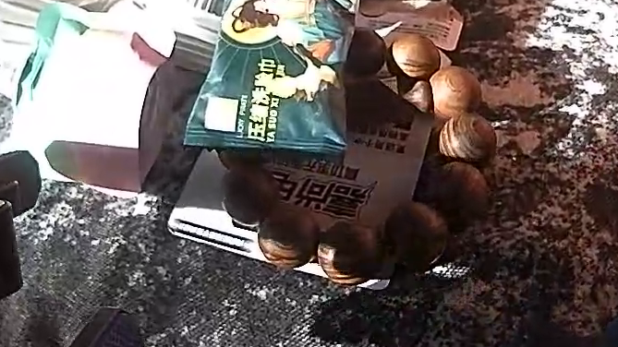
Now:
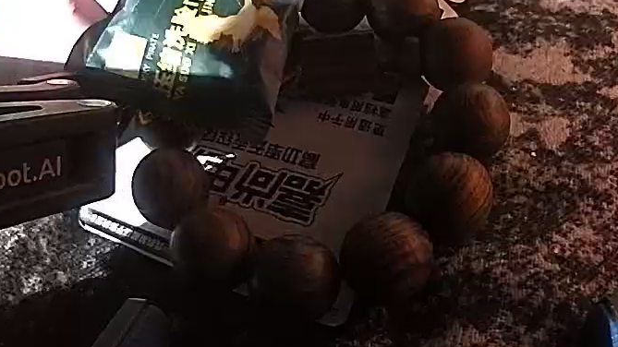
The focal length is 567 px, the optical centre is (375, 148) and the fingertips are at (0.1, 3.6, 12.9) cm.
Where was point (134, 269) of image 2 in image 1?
[222, 261]
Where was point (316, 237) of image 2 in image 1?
[363, 224]
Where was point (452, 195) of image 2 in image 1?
[459, 192]
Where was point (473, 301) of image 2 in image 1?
[479, 262]
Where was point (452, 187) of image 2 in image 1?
[459, 187]
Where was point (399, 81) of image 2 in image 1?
[413, 112]
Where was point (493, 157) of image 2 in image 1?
[485, 163]
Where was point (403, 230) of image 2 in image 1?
[425, 214]
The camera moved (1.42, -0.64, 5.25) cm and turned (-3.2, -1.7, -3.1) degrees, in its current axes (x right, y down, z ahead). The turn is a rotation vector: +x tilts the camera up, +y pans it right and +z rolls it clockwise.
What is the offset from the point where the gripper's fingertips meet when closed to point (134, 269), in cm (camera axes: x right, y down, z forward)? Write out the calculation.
Same point in image 1: (222, 261)
Lens distortion: too large to triangulate
Depth ≈ 13.1 cm
Right of the camera ≈ -6.0 cm
Down from the camera ≈ 3.0 cm
Offset = (right, down, depth) - fingertips = (-6.0, 3.0, 13.1) - (0.1, 3.6, 12.9) = (-6.1, -0.6, 0.2) cm
Between the fingers? no
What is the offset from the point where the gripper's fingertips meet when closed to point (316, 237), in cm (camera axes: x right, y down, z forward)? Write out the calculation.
Same point in image 1: (363, 224)
Lens distortion: small
Corrected for the turn = (363, 224) rotated by (3.2, 1.7, 3.1) degrees = (377, 192)
Disparity in x = 377 - 316 = 61 px
Pixels from centre = 377 - 375 = 2 px
Depth = (focal length · move right - pixels from centre · move ahead) / disparity = (567 · 1.42 - 2 · 5.25) / 61 = (805.14 - 10.5) / 61 = 794.64 / 61 = 13.0 cm
Right of the camera = (x - centre x) · depth / focal length = (316 - 375) · 13.0 / 567 = -1.4 cm
Down from the camera = (y - centre y) · depth / focal length = (237 - 148) · 13.0 / 567 = 2.0 cm
Offset = (right, down, depth) - fingertips = (-1.4, 2.0, 13.0) - (0.1, 3.6, 12.9) = (-1.5, -1.6, 0.1) cm
Between the fingers? maybe
